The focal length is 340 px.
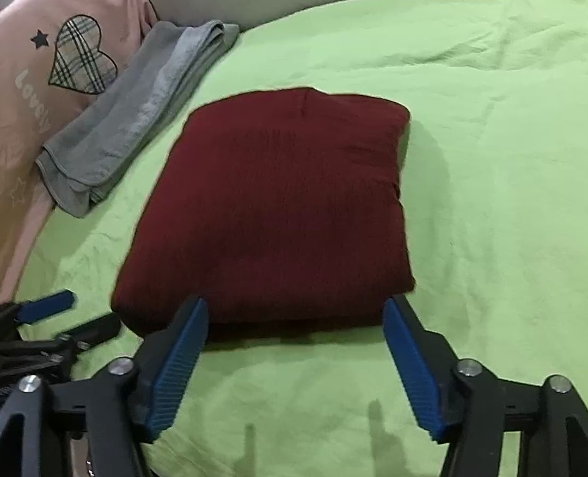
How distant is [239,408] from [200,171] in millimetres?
184

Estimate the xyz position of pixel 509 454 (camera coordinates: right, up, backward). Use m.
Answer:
(0.113, -0.118, -0.124)

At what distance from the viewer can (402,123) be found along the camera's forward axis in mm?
255

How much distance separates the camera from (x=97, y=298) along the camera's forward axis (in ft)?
1.111

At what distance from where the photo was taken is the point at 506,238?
0.200m

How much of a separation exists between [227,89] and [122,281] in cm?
39.9

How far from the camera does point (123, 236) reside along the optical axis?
390mm

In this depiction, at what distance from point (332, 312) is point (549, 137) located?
24.2 cm

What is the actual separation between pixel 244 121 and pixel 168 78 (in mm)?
368

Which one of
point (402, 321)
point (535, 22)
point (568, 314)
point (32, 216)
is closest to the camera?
point (402, 321)

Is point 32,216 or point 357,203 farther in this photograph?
point 32,216

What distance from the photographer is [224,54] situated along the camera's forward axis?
0.592 m

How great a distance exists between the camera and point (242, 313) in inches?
8.23

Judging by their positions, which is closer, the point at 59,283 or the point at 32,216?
the point at 59,283

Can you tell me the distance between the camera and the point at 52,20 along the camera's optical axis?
44.4cm

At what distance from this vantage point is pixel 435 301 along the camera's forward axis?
0.203 m

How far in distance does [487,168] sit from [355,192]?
0.128 m

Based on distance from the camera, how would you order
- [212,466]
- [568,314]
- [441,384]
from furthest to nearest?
[212,466] > [568,314] > [441,384]

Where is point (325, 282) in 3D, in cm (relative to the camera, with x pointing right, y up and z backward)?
(1.8, -2.6, -19.3)

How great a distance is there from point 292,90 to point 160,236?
204 mm

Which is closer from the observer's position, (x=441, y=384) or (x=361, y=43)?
(x=441, y=384)

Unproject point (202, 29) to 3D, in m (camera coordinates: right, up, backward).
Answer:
(-0.188, 0.422, -0.572)

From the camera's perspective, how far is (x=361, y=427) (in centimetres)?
17.2
